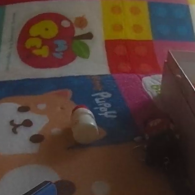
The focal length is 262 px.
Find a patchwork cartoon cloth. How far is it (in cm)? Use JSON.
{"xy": [52, 43], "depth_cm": 45.6}
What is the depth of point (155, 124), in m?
0.27
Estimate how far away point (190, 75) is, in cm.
36.6
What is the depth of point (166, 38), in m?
0.52
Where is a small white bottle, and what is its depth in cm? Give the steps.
Pixel: (86, 124)
Opposite edges: (71, 129), (95, 120)
Size in the image = √((95 - 71)² + (129 - 120)²) = 26 px
True size ≈ 2.6 cm
Distance from the camera = focal length × true size / size in the image = 262 × 2.6 / 26 = 26.2 cm
